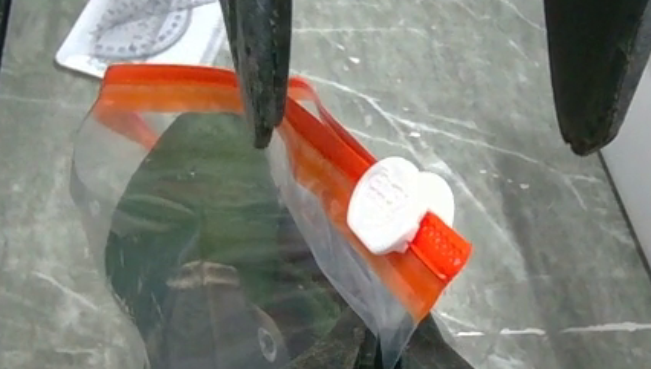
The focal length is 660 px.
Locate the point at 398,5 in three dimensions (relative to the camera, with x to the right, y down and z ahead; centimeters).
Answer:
(5.5, -13.1, 49.1)

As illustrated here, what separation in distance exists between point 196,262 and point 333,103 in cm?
28.1

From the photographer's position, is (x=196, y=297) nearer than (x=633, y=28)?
No

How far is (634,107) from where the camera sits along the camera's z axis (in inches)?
16.15

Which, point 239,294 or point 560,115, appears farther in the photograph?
point 239,294

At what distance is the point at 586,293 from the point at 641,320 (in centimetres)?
4.2

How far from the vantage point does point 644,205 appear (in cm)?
41.4

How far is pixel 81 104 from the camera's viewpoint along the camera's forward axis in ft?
1.340

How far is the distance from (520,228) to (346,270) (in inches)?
13.17

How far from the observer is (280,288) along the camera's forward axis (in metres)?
0.160

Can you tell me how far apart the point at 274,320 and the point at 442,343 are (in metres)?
0.061

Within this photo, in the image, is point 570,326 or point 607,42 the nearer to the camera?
point 607,42

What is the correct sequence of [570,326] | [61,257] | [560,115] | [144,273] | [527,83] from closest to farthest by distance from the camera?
[560,115] < [144,273] < [61,257] < [570,326] < [527,83]

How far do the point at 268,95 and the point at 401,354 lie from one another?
45mm

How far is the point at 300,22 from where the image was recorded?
18.35 inches

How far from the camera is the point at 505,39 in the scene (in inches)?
19.58

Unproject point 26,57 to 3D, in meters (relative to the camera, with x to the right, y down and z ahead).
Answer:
(-0.172, -0.073, 0.417)

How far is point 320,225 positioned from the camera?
12.1cm

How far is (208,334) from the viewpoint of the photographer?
16.8 centimetres

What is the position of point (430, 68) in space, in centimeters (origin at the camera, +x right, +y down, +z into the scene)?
(7.5, -8.2, 47.0)

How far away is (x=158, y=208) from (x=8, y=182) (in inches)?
9.09

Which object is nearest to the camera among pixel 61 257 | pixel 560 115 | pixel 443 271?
pixel 443 271

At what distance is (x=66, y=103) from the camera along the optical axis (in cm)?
40.7
